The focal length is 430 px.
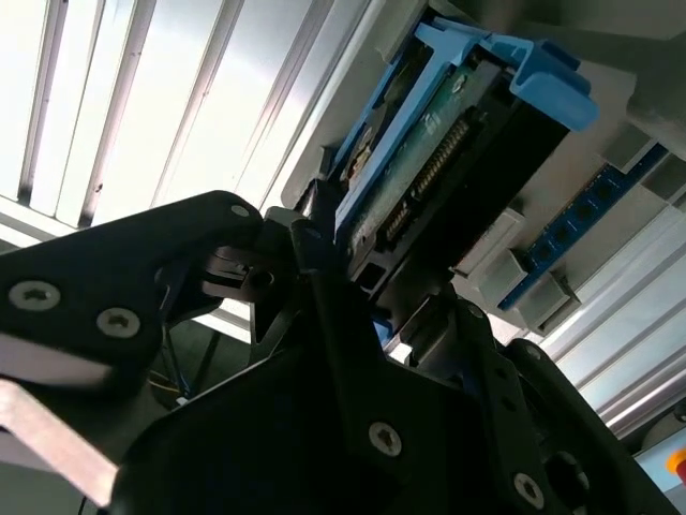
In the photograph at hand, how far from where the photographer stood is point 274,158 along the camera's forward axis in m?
0.261

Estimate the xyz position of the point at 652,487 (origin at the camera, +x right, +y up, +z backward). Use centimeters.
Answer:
(6.3, -4.7, -8.5)

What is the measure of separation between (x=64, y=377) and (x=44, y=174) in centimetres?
27.0

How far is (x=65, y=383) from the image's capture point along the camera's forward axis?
61 mm

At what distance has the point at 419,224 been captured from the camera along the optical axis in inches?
4.09

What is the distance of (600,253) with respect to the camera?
284mm

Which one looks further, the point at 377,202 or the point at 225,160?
the point at 225,160

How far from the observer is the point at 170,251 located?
8.4 centimetres

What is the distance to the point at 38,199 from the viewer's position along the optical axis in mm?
281

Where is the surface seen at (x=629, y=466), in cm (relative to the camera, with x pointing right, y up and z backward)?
(6.0, -4.4, -8.7)

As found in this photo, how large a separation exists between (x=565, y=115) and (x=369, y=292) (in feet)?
0.197

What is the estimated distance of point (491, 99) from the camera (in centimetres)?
9.3

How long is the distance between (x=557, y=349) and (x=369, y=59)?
0.263m

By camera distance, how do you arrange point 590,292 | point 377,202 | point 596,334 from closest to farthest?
point 377,202
point 590,292
point 596,334

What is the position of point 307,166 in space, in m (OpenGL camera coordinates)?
(-0.020, 0.053, -0.257)

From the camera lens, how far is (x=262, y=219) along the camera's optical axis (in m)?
0.109

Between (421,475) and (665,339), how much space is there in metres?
0.357

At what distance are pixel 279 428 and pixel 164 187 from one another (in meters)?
0.244

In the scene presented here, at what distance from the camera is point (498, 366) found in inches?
3.73

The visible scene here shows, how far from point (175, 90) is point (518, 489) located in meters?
0.251

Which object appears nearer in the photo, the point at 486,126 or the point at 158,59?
the point at 486,126

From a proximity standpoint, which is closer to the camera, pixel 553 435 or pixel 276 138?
pixel 553 435

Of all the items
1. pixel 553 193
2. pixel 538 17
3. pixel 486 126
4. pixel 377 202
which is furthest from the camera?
pixel 553 193
